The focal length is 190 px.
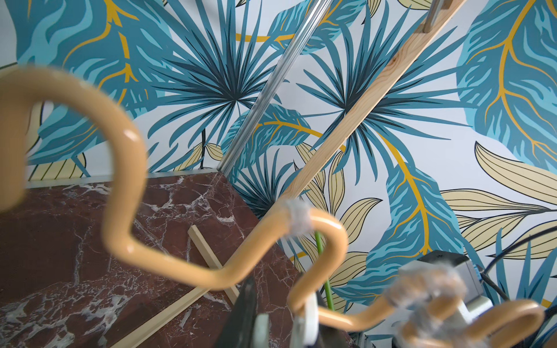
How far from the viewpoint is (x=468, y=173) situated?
0.464m

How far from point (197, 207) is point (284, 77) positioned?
49.4cm

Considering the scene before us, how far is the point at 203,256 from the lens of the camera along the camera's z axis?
1.541 ft

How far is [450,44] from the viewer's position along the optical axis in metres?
0.463

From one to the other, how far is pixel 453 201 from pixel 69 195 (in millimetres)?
856

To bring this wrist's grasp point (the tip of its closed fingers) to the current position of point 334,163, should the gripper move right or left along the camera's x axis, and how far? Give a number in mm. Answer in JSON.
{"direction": "right", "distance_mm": 177}

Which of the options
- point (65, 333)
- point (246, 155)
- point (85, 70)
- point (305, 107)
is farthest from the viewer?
point (246, 155)

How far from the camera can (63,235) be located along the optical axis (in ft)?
1.115

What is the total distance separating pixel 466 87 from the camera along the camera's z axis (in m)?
0.453

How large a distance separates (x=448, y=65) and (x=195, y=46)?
596mm

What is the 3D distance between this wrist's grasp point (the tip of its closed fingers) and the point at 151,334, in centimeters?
34.6

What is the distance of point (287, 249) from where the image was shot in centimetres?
71.2

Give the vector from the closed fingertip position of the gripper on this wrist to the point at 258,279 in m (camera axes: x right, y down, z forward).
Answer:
(-0.051, 0.218, 0.429)

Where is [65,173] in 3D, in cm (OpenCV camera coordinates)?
(-45.9, 0.1, 42.1)

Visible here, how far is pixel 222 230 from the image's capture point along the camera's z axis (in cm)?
56.9

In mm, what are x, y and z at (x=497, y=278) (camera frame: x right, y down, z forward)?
(516, 230, 455)

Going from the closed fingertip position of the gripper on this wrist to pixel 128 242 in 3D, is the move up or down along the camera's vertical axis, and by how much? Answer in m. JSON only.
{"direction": "up", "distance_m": 0.035}

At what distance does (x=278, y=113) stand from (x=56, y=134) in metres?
0.554

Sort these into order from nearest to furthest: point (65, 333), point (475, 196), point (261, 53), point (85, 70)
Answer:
point (65, 333)
point (85, 70)
point (475, 196)
point (261, 53)

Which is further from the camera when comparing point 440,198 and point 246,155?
point 246,155

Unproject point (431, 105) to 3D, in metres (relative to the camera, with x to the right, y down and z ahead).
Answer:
(0.385, -0.160, 0.489)

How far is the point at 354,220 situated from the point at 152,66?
635 millimetres

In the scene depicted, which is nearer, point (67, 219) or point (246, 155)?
point (67, 219)

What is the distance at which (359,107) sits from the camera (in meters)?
0.281

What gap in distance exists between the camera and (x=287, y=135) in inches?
27.18

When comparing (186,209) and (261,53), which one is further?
(261,53)

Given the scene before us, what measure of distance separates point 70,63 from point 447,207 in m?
0.823
